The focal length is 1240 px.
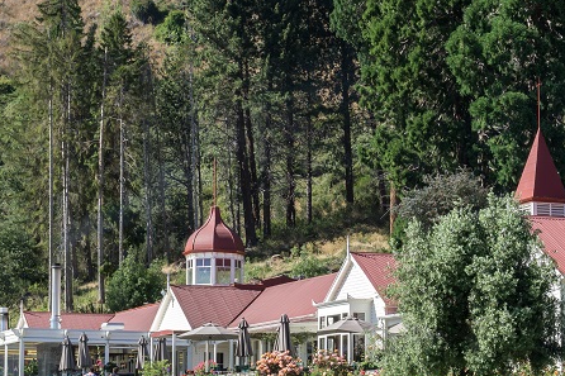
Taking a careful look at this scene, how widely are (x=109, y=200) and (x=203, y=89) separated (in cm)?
960

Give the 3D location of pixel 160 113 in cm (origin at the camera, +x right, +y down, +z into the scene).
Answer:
(-707, -432, 7140)

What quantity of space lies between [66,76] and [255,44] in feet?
34.1

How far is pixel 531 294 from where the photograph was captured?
2590 cm

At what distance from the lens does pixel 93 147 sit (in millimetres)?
70343

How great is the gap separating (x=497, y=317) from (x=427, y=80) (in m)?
26.3

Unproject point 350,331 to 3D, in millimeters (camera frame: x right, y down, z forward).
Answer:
(2108, 4464, 38563)

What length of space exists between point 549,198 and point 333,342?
345 inches

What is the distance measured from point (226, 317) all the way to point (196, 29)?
73.2ft

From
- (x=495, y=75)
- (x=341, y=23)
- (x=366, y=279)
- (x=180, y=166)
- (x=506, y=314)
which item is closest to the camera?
(x=506, y=314)

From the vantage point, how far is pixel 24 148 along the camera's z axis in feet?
236

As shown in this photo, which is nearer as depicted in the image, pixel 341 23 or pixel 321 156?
pixel 341 23

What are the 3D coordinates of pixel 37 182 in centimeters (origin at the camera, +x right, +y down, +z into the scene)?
(-1403, -30, 7019)

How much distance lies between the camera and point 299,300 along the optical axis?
149 feet

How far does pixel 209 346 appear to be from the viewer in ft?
159

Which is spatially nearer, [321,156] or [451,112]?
[451,112]

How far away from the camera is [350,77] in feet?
231

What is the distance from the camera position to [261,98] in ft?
212

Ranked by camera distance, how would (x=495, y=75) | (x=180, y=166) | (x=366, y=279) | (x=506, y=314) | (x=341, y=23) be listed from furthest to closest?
(x=180, y=166), (x=341, y=23), (x=495, y=75), (x=366, y=279), (x=506, y=314)

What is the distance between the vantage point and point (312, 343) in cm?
4469

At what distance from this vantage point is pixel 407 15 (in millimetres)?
51650

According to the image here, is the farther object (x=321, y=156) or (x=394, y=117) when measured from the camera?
(x=321, y=156)

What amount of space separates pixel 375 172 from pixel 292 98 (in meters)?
8.10
